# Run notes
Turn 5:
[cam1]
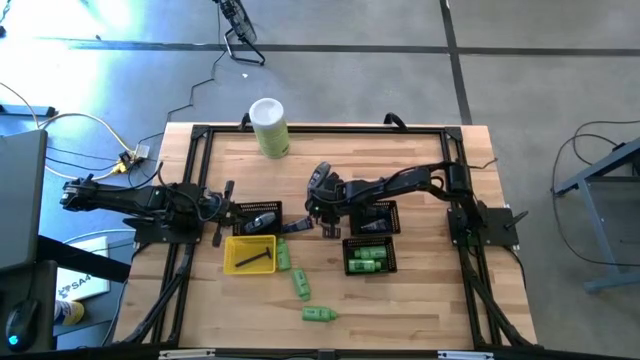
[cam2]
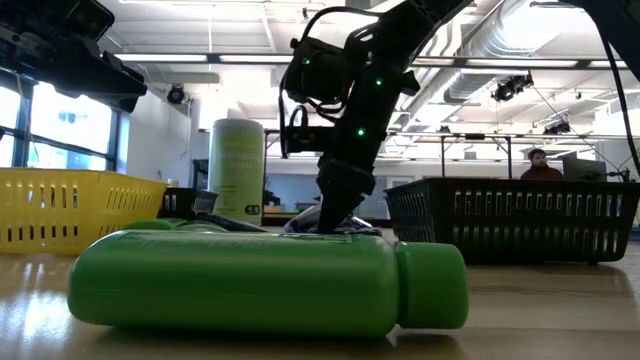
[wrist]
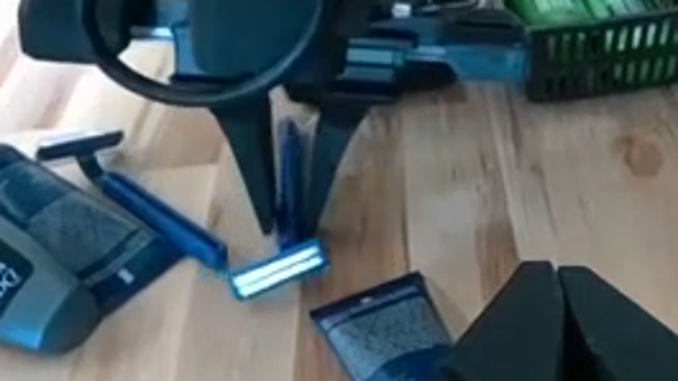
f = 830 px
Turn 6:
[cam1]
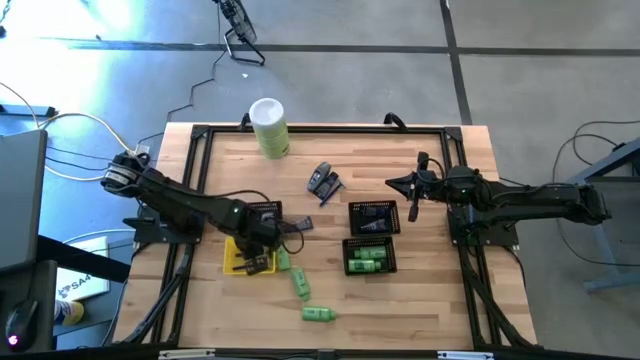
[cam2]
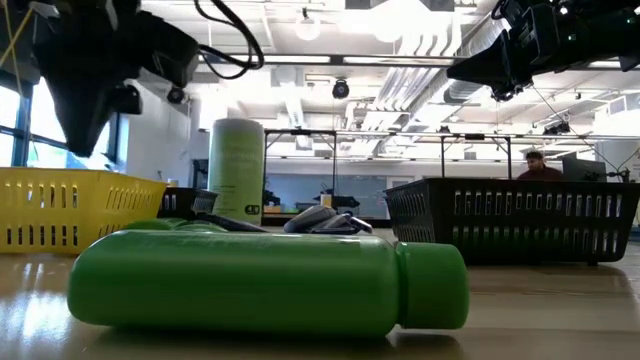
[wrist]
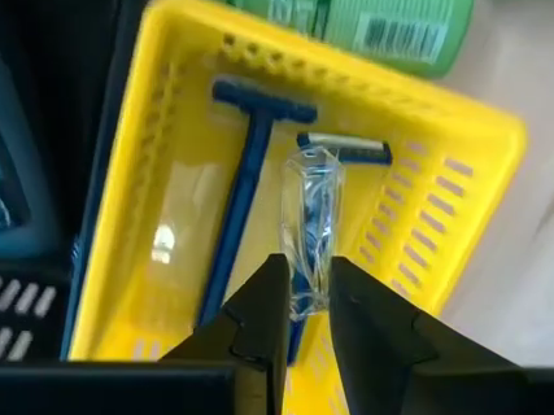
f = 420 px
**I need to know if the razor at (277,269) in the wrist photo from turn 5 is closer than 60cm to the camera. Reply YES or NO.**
YES

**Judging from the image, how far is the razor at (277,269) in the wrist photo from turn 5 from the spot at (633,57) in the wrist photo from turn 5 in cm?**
Looks like 19.5cm.

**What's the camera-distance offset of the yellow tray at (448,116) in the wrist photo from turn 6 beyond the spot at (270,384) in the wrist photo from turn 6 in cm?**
Estimated 6.3cm.

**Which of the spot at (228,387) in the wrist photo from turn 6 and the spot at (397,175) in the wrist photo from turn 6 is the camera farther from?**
The spot at (397,175) in the wrist photo from turn 6 is further.

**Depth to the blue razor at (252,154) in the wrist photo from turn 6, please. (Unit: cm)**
Somewhere near 16.4cm.

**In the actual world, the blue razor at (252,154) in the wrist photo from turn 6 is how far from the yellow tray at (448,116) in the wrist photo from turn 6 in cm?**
The distance is about 7.2cm.

